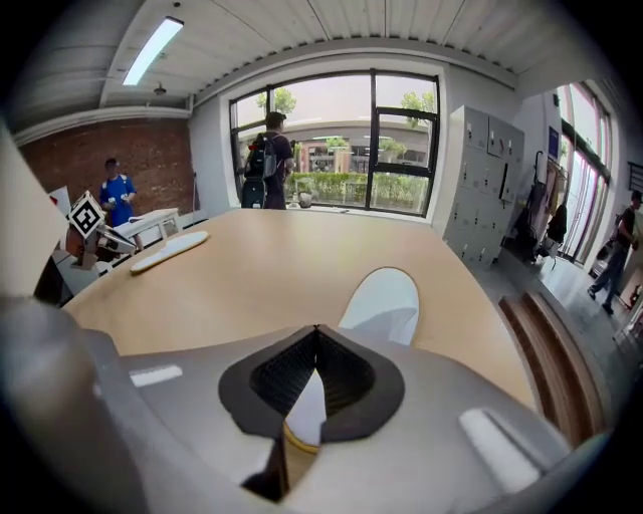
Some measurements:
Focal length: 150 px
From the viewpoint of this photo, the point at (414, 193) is 192 cm away.
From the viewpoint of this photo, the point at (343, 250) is 36 cm away.
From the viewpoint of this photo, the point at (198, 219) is 277 cm away.
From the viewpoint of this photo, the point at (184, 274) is 27 cm away.
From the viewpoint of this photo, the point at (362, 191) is 216 cm away.
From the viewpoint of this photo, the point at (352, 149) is 191 cm away.
